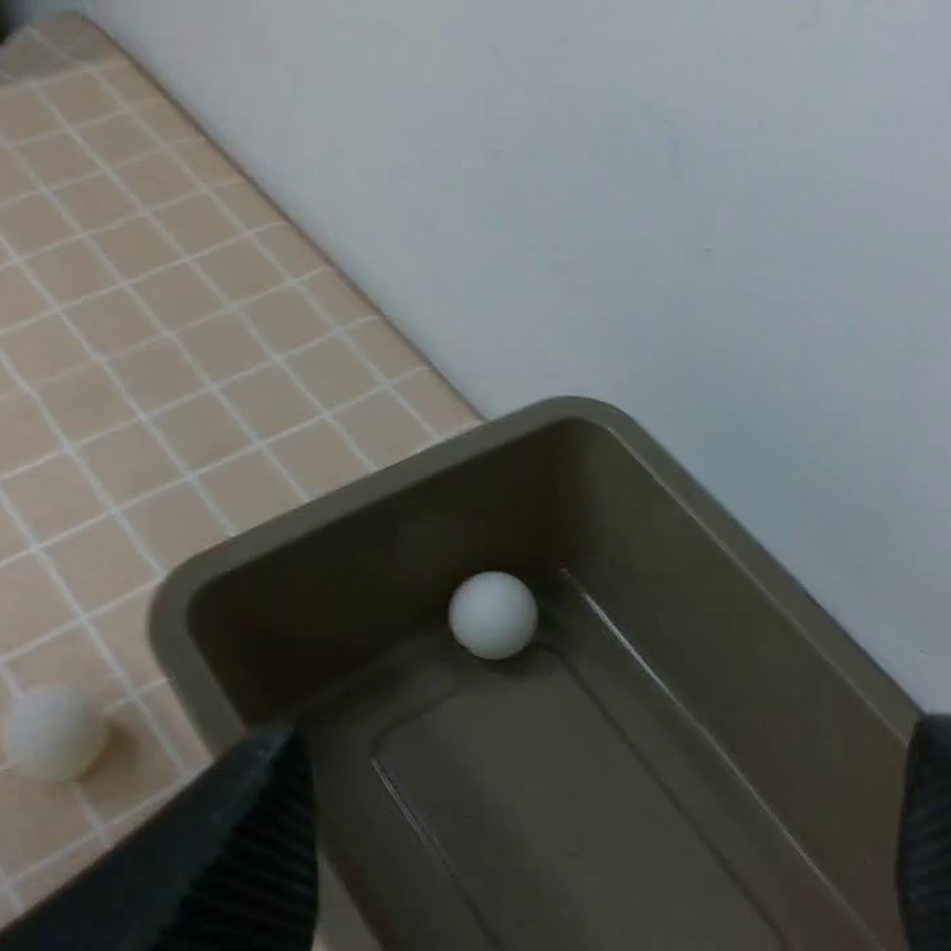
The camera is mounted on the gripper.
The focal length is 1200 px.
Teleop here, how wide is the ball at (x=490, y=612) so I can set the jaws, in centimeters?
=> Just about 3.9 centimeters.
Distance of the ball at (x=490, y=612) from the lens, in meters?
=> Its depth is about 0.533 meters.
